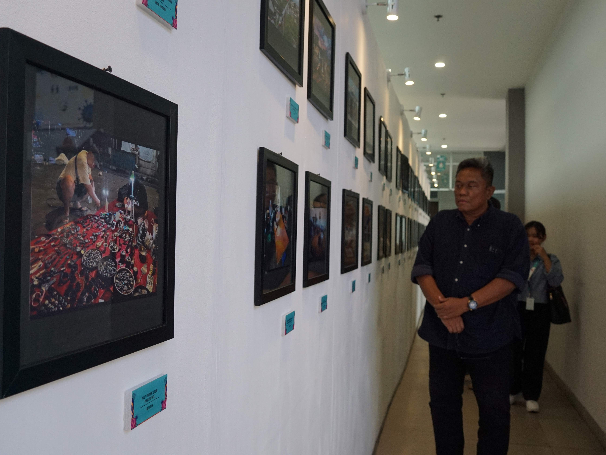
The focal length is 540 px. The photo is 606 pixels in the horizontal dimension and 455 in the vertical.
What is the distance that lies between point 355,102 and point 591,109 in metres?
3.51

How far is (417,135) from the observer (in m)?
17.9

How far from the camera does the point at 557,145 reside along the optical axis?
7.70 m

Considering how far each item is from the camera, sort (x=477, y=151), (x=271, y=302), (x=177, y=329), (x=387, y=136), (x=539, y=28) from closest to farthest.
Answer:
(x=177, y=329)
(x=271, y=302)
(x=387, y=136)
(x=539, y=28)
(x=477, y=151)

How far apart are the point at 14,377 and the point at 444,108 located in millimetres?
13945

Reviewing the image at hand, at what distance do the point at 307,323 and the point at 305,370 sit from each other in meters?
0.22

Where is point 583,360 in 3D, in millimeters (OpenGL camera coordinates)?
(3078, -1455, -5792)

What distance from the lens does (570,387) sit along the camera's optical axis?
631 cm

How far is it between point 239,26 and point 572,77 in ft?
21.0

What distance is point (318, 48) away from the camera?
8.62 feet

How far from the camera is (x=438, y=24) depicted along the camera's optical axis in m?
8.13

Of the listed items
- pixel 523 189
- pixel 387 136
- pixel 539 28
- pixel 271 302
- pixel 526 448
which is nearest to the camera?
pixel 271 302

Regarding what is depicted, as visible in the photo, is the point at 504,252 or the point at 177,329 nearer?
the point at 177,329

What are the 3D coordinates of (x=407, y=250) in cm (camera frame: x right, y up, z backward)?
(176, -38, -901)

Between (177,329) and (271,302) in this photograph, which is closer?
(177,329)

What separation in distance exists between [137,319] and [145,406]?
0.60ft

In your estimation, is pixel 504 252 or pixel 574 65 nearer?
pixel 504 252

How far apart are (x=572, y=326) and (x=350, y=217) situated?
4175mm

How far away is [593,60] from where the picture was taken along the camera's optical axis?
5.79 m

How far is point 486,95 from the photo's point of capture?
12.2 m

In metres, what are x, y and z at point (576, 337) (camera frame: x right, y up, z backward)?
(3.19, -1.28, -6.15)

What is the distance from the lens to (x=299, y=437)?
241 cm

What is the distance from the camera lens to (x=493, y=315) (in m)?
3.37
